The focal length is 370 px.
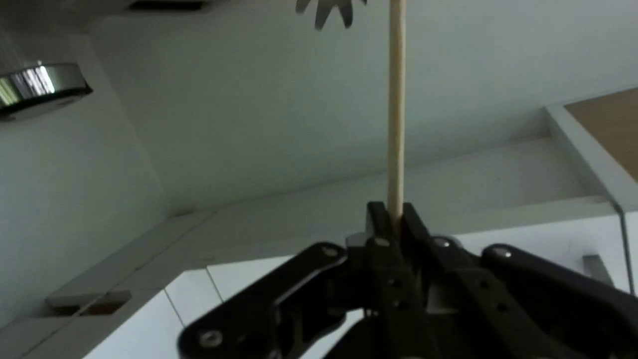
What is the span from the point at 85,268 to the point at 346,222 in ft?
1.671

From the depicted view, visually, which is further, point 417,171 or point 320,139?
point 320,139

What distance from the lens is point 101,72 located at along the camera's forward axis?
2.459 ft

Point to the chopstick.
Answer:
[396, 109]

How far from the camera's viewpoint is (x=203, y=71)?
0.678 metres

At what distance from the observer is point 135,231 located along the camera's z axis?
2.480 ft

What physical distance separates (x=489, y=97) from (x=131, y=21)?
0.651 metres

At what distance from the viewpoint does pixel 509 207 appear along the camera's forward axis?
36.2cm

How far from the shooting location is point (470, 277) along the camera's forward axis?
0.327 feet

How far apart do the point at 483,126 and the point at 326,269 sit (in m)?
0.509

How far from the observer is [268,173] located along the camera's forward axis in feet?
2.331

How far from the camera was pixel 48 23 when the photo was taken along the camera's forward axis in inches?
21.43

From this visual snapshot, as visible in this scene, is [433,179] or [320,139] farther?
[320,139]

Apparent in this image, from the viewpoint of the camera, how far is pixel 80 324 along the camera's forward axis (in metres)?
0.454

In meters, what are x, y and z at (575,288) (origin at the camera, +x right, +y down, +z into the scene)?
(0.070, 0.030, 0.101)

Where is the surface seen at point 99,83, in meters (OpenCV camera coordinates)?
(-0.449, -0.198, 0.741)

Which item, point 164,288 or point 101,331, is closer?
point 101,331

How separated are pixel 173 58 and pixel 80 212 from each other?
13.03 inches
